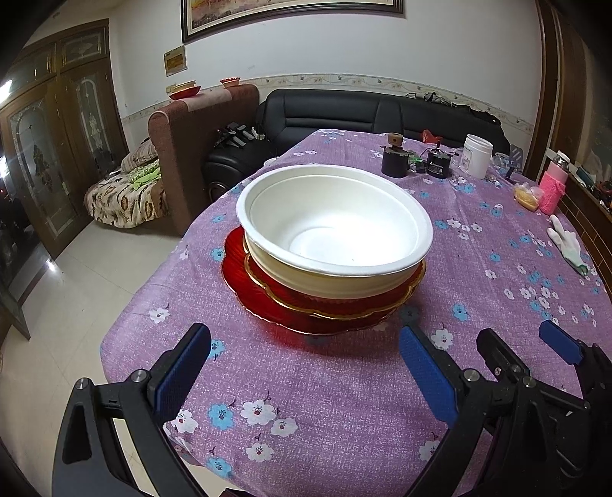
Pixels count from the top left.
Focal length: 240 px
Q: Checking: how far is the cream bowl located at (344,283) from my camera right now?
A: 13 cm.
Q: Now find how far the cream bowl located at (344,283) is from the white bowl located at (333,226).
A: 11 cm.
Q: If I'm looking through this camera, how far away is the white bowl located at (333,226)?
A: 23 cm.
Q: does the camera sit more than 26 cm from the spot at pixel (467,196)
Yes or no?
A: Yes.
Q: In three-dimensional space, how far apart are the spot at pixel (362,62) and the spot at pixel (129,196)?
A: 201 cm.
